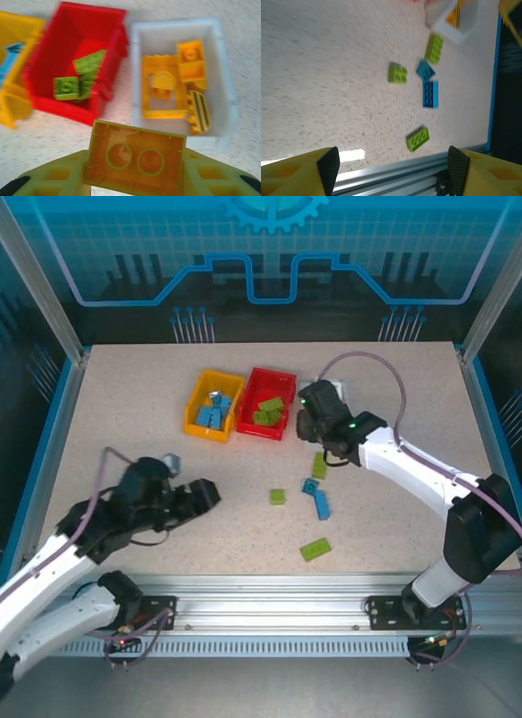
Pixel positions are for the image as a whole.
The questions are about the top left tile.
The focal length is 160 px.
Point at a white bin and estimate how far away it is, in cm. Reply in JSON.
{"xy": [175, 25], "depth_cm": 22.4}
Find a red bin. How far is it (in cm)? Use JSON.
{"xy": [81, 24], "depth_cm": 28.8}
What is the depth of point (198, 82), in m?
0.24
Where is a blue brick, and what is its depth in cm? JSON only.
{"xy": [12, 49], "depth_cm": 29.6}
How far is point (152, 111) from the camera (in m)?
0.23
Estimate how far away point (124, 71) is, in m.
0.30
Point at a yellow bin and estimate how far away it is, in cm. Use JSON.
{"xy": [16, 110], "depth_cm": 25.1}
